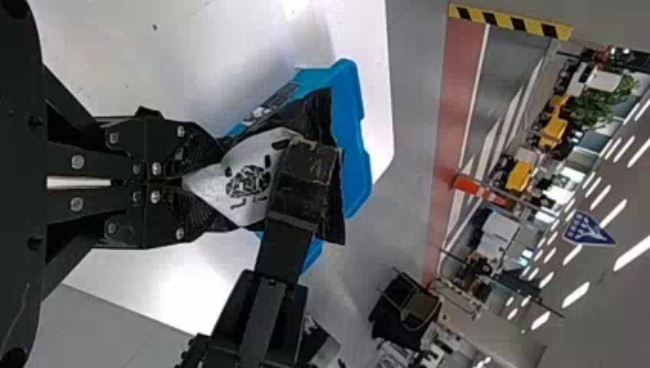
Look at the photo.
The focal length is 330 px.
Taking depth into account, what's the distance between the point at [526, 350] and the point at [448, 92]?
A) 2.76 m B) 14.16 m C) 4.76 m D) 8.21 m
C
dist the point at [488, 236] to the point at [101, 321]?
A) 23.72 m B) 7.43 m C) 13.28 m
B
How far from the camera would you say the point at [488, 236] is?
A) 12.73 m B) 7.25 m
B
